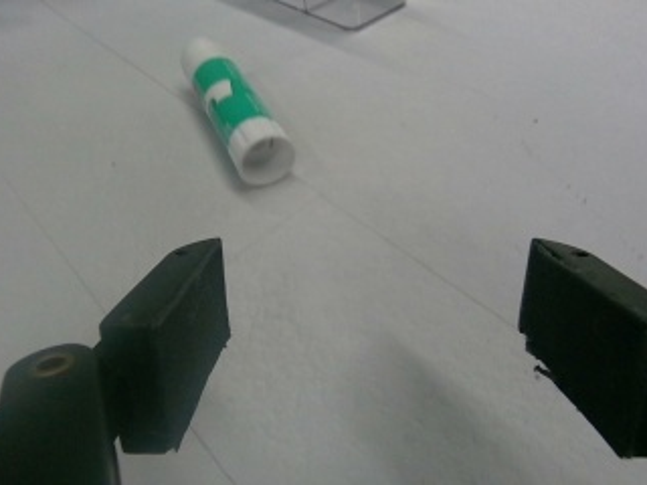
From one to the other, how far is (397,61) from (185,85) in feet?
0.396

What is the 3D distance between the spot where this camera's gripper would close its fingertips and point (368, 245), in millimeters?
55

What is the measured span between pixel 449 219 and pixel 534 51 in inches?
5.76

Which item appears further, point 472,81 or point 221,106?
point 472,81

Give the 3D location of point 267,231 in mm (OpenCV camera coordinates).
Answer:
(-22, -4, 174)

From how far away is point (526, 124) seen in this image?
207mm

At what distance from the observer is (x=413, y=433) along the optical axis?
12.3cm

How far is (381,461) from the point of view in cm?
11.9

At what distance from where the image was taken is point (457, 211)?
6.90 inches

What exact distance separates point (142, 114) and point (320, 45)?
11.3 cm

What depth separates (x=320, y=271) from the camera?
0.526 ft

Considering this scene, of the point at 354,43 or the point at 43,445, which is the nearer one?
the point at 43,445

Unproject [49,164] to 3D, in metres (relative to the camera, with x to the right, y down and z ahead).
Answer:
(-0.129, -0.037, 0.209)

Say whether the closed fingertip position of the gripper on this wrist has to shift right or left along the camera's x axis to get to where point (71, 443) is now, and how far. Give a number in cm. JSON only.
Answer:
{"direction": "left", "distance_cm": 4.0}

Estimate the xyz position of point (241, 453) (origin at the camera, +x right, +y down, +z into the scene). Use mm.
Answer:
(-23, 59, 123)

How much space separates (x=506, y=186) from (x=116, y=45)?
254 millimetres

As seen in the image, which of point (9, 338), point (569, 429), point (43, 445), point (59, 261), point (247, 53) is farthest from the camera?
point (247, 53)

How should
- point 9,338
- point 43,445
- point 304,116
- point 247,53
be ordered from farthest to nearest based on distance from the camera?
point 247,53 → point 304,116 → point 9,338 → point 43,445

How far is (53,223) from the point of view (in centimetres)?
18.5

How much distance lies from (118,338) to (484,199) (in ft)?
0.498

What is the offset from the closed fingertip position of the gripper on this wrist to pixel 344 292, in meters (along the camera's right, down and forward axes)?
(-0.004, 0.009, 0.042)

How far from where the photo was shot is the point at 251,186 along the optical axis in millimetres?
190

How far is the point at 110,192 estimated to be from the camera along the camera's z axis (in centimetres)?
19.4

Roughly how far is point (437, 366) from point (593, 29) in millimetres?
249

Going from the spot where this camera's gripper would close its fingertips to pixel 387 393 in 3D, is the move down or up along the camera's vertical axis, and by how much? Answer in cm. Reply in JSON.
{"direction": "down", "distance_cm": 3.7}

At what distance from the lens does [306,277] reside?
159mm

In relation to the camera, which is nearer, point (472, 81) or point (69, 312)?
point (69, 312)
